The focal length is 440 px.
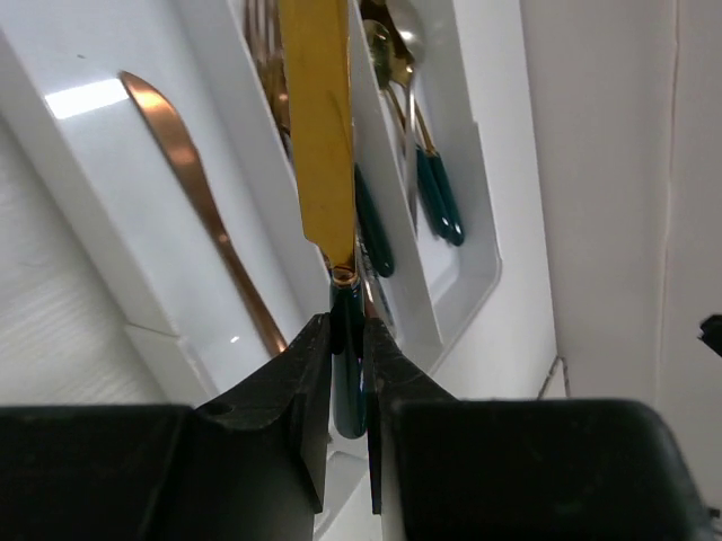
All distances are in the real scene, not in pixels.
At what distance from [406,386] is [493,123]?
413mm

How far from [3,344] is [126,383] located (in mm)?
45

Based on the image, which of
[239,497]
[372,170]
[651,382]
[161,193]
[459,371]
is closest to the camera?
[239,497]

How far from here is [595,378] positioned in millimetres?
689

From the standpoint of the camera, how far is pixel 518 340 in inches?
21.49

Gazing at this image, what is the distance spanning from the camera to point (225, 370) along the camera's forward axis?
8.24 inches

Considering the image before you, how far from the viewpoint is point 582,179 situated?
543mm

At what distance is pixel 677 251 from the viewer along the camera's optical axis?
52.6 centimetres

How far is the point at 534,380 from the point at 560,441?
0.632m

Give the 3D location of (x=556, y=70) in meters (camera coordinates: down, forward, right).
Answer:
(-0.234, 0.495, 0.218)

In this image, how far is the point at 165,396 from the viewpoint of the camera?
0.192 meters

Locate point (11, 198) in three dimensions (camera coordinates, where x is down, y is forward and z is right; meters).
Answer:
(-0.026, 0.144, -0.116)

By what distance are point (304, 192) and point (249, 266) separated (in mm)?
111

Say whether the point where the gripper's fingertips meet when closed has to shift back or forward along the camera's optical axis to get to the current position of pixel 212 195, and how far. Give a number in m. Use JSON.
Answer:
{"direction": "forward", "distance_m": 0.047}

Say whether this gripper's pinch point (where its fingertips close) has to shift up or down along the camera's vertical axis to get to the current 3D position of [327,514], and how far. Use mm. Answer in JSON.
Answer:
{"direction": "down", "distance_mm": 106}

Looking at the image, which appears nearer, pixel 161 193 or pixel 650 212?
pixel 161 193

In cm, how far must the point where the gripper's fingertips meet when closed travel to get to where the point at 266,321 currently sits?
8.4

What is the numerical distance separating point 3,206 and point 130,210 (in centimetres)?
3.9

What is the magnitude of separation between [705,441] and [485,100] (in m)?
0.605

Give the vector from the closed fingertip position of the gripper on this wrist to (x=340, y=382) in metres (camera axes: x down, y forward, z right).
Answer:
(0.020, 0.003, -0.002)

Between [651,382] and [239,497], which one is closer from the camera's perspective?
[239,497]

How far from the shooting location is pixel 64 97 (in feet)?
0.495

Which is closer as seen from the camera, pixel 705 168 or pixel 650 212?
pixel 705 168

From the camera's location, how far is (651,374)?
0.633 metres

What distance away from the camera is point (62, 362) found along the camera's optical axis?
159mm

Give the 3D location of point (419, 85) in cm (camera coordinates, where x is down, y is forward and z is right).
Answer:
(-14.1, 32.2, 4.0)

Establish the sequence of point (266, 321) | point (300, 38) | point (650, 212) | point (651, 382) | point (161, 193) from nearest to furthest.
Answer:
1. point (300, 38)
2. point (161, 193)
3. point (266, 321)
4. point (650, 212)
5. point (651, 382)
